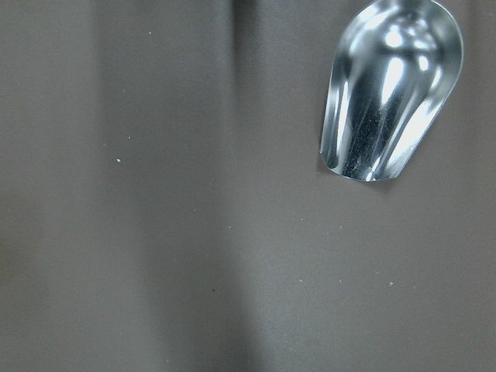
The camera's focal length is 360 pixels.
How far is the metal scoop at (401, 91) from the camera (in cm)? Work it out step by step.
Actual span ≈ 9.6 cm
Edges: (330, 73), (444, 103)
Apparent span = √((444 - 330)² + (103 - 73)²) = 118 px
Depth = focal length · actual span / apparent span = 360 · 9.6 / 118 = 29.3 cm
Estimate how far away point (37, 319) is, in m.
0.343
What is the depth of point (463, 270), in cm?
32.3
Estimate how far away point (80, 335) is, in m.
0.342
